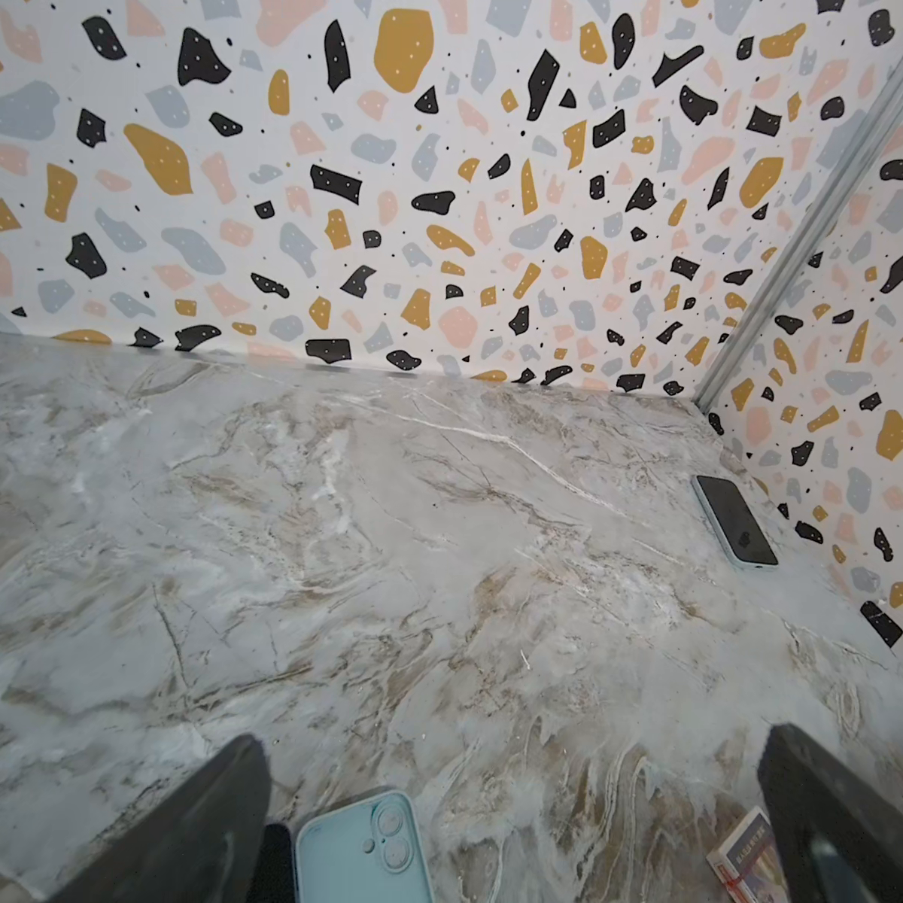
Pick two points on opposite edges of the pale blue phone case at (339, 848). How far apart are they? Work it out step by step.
Physical size ≈ 7.8 cm
Edge pixels: (295, 850), (420, 846)
Size in pixels = √((420 - 295)² + (850 - 846)²) = 125 px
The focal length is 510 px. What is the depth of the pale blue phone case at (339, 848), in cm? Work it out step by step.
Depth = focal length × physical size / size in pixels = 510 × 7.8 / 125 = 31.8 cm
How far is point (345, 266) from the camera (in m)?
0.611
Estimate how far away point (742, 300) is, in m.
0.846
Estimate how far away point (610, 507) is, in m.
0.641
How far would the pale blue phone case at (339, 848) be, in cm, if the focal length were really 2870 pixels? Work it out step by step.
Depth = focal length × physical size / size in pixels = 2870 × 7.8 / 125 = 179.1 cm
